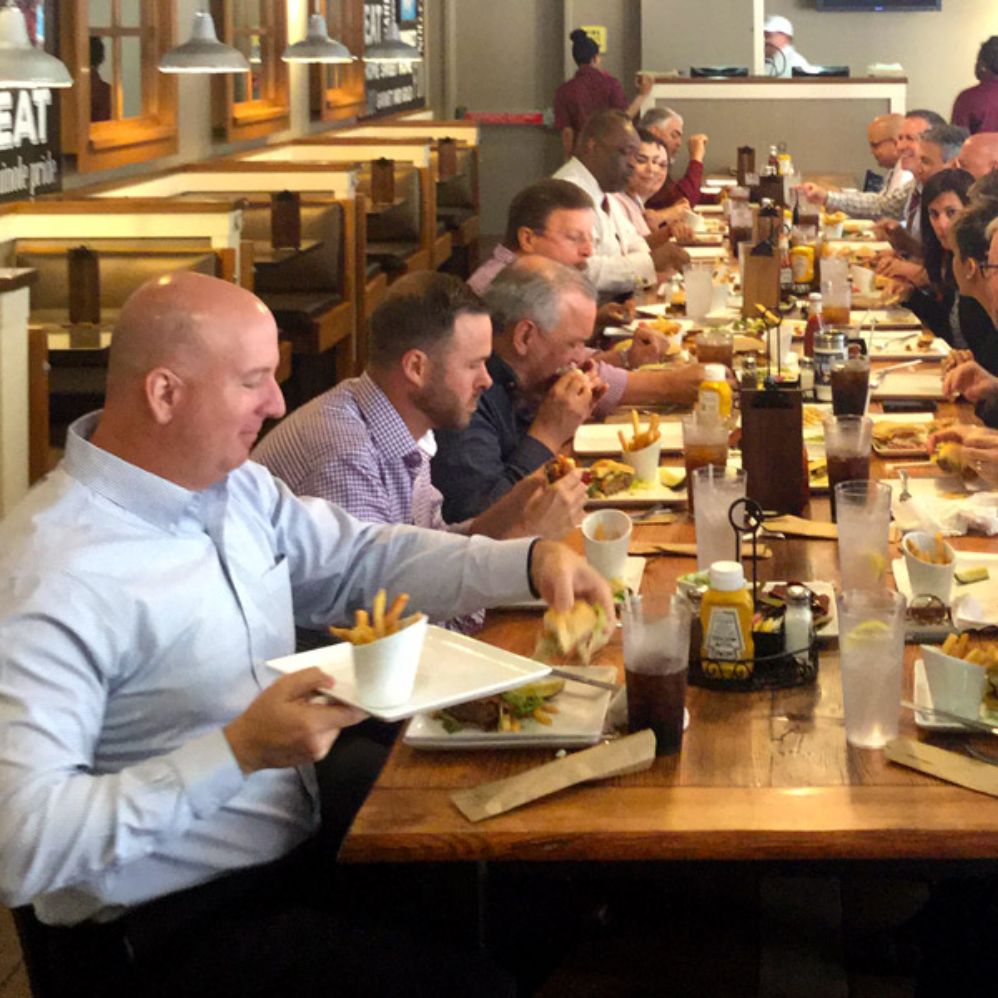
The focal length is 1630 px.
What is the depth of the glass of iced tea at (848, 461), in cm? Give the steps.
Edges: (829, 417), (833, 520)
Physical size ~ 17.5 cm
Apparent size = sqrt((833 - 829)**2 + (520 - 417)**2) = 103 px
Depth = focal length * physical size / apparent size = 1630 * 17.5 / 103 = 276.9 cm
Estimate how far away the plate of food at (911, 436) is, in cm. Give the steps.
Edges: (871, 422), (951, 420)
Physical size ~ 16.2 cm
Apparent size = sqrt((951 - 871)**2 + (422 - 420)**2) = 80 px
Depth = focal length * physical size / apparent size = 1630 * 16.2 / 80 = 330.1 cm
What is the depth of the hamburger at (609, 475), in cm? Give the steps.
Edges: (585, 478), (634, 478)
Physical size ~ 8.8 cm
Apparent size = 634 - 585 = 49 px
Depth = focal length * physical size / apparent size = 1630 * 8.8 / 49 = 292.7 cm
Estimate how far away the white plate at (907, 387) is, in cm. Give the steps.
Edges: (871, 385), (942, 385)
Physical size ~ 17.0 cm
Apparent size = 942 - 871 = 71 px
Depth = focal length * physical size / apparent size = 1630 * 17.0 / 71 = 390.3 cm
